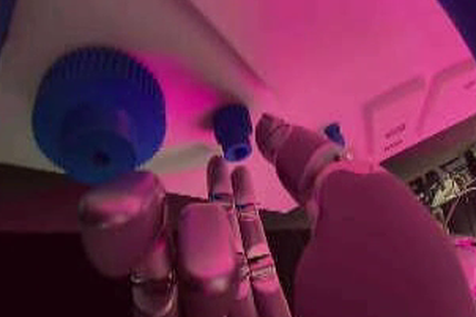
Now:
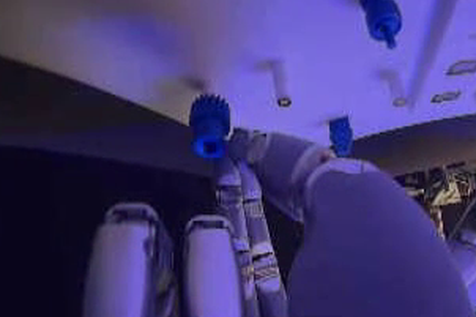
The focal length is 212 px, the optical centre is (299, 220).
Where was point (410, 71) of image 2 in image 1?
[363, 142]
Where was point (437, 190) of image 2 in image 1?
[434, 191]
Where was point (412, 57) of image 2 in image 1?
[361, 137]
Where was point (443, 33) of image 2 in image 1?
[372, 126]
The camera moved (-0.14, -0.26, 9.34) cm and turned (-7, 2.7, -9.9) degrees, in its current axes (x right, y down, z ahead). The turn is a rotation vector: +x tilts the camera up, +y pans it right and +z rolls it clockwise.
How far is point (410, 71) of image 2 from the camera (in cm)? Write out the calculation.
Match in image 1: (363, 142)
Lens distortion: too large to triangulate
Depth by eye ≈ 11.5 cm
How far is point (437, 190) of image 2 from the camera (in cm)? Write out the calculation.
Match in image 1: (434, 191)
Lens distortion: too large to triangulate
Depth by eye ≈ 126.2 cm
